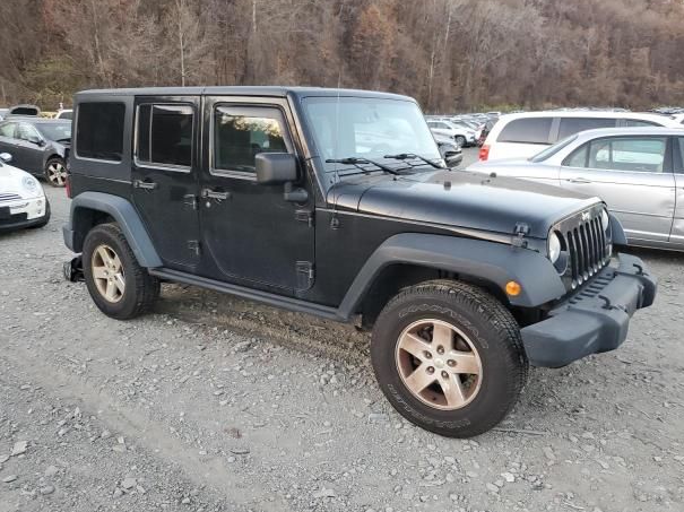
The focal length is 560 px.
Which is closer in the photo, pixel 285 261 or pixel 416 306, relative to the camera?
pixel 416 306

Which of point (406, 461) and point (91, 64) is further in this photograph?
point (91, 64)

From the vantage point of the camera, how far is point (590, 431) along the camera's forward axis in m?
3.24

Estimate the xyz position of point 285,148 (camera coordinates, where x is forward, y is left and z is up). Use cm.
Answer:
(353, 36, 68)

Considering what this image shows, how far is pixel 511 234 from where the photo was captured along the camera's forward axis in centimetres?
290

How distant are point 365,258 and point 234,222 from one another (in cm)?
108

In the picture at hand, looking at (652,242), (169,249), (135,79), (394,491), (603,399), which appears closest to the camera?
(394,491)

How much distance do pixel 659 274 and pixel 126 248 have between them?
5632mm

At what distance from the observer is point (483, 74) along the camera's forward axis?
70831mm

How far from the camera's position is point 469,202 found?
3.11 metres

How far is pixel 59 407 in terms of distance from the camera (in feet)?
11.4

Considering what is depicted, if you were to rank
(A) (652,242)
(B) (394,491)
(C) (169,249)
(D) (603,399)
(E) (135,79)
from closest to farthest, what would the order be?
(B) (394,491), (D) (603,399), (C) (169,249), (A) (652,242), (E) (135,79)

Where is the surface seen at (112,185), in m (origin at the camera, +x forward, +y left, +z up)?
(4.74, 1.94, 0.59)

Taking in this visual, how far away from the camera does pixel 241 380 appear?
381 cm

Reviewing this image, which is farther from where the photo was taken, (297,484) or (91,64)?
(91,64)

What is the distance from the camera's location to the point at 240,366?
4004mm

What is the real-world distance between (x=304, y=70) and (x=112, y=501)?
166ft

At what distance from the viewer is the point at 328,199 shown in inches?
134

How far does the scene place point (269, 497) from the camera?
2.70m

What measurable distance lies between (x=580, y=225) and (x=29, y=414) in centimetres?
353

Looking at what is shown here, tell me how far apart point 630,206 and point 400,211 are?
4.68 metres

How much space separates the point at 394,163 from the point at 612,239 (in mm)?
1677

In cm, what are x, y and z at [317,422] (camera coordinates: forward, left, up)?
(333, 15, -99)
